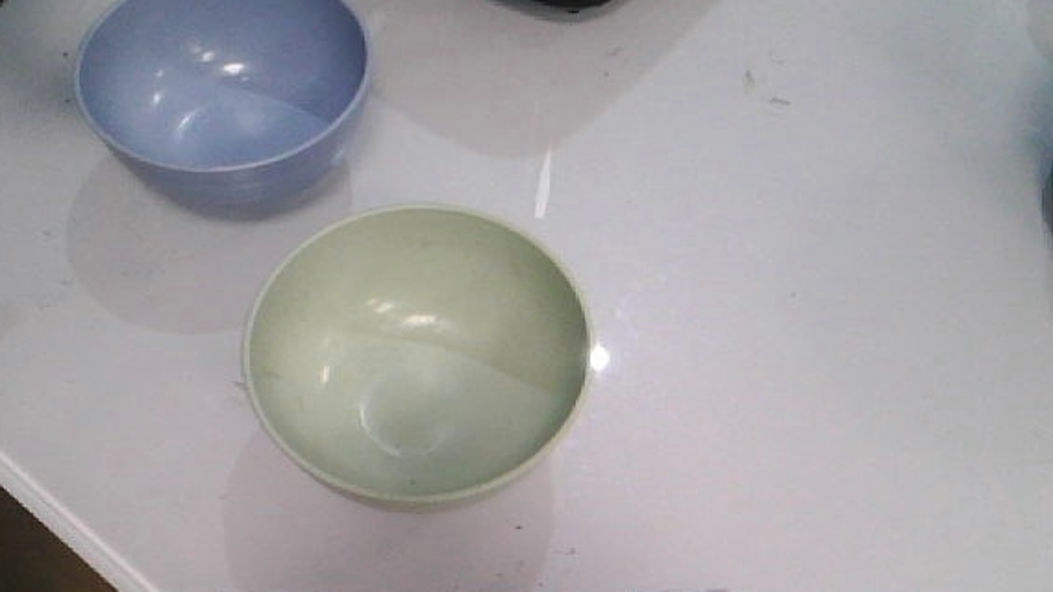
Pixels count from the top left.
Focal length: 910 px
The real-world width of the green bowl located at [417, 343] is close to thirteen centimetres.
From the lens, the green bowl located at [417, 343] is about thirty-nine centimetres away.
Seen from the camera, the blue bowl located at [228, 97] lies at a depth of forty-eight centimetres.
